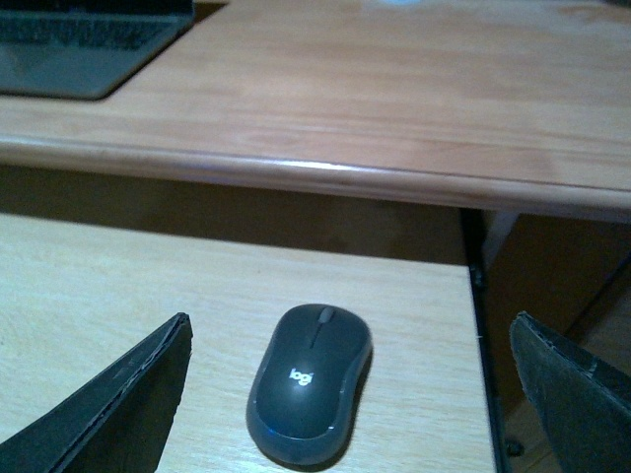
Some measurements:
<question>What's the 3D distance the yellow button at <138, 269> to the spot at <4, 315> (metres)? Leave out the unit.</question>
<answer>Not in the image</answer>
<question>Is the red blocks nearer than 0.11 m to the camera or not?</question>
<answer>Not found</answer>
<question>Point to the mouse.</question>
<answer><309, 388></answer>
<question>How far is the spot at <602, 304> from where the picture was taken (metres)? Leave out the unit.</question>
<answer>0.334</answer>
